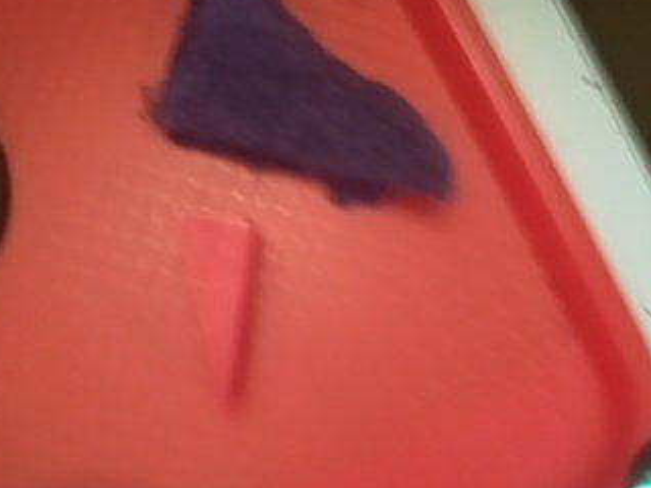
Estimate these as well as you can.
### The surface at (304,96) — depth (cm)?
I'd estimate 22.7 centimetres.

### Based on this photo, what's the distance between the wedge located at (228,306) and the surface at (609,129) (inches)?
About 6.1 inches.

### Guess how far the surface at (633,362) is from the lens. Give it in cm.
It's 22.9 centimetres away.

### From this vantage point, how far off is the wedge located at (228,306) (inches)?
8.4 inches.

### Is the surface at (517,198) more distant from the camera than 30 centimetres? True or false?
false

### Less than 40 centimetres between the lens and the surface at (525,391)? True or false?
true

